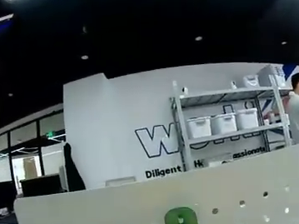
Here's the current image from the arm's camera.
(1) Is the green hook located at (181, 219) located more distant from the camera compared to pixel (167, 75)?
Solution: No.
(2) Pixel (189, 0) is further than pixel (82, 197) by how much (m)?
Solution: 1.76 m.
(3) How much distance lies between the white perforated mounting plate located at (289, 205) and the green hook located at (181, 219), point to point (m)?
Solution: 0.12 m.
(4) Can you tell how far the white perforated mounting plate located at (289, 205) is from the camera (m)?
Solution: 0.11 m.
